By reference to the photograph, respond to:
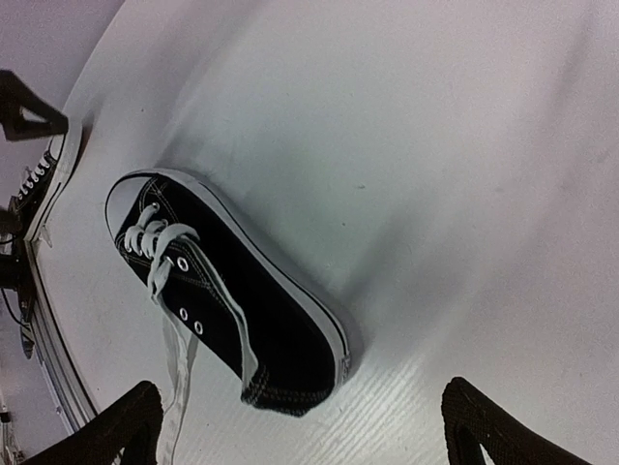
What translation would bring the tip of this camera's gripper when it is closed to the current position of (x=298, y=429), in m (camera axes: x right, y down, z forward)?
(-0.005, 0.077, 0.098)

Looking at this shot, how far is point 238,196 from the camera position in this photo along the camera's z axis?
241 mm

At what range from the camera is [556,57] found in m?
0.144

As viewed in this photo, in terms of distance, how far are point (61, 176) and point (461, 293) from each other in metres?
0.509

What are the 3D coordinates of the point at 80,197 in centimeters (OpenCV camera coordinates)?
(-30.0, -4.9, 38.2)

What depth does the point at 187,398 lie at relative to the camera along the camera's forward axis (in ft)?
0.789

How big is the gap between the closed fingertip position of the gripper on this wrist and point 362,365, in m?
0.095

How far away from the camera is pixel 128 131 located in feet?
1.122

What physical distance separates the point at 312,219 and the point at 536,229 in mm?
132

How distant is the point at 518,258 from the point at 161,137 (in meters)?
0.317

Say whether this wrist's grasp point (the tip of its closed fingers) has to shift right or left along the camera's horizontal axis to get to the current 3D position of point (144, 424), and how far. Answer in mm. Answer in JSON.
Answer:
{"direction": "left", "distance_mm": 49}

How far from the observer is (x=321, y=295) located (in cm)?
19.9

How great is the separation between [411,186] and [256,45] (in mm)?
190

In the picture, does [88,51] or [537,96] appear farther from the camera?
[88,51]

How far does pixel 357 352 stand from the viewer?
18.3 centimetres

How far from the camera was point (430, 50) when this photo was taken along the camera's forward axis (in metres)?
0.185

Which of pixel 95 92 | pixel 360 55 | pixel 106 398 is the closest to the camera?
pixel 360 55

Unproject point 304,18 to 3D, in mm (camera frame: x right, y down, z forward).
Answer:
(1, -179, 240)

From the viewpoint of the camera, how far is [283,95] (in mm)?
235

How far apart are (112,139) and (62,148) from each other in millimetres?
105

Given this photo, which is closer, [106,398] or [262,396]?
[262,396]

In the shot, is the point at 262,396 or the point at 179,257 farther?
the point at 179,257

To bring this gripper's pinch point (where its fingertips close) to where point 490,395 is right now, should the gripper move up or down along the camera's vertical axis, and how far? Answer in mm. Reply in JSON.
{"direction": "down", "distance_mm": 35}

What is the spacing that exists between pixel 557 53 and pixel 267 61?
0.218 m

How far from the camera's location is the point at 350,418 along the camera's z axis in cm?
17.7

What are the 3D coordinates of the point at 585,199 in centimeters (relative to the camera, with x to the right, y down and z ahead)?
(15.0, -1.8, 13.2)

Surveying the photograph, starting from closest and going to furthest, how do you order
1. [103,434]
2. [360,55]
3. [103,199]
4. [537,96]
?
1. [103,434]
2. [537,96]
3. [360,55]
4. [103,199]
